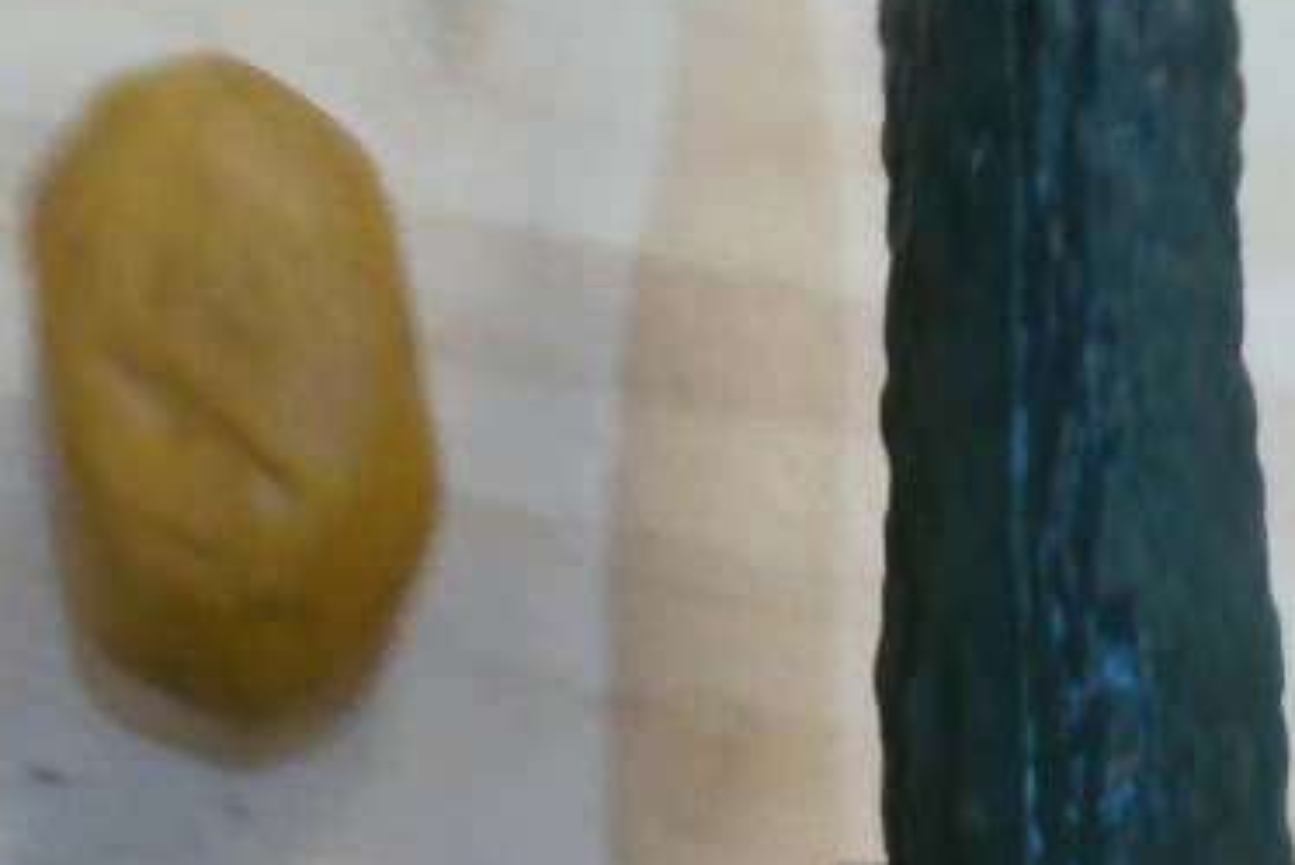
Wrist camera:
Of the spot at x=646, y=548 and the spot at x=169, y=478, the spot at x=169, y=478 is higher.
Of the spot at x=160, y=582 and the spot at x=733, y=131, the spot at x=160, y=582 is higher.
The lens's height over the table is 31 cm.
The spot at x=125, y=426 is 5 cm above the table.
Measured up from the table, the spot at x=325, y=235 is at 5 cm.
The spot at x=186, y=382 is 5 cm above the table.
